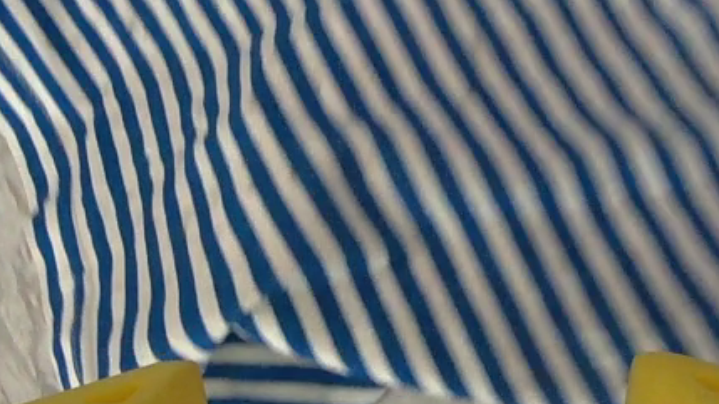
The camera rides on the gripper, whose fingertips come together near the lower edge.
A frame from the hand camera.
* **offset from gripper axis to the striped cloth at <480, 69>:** 18 mm right / 16 mm up
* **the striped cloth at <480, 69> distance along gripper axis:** 94 mm
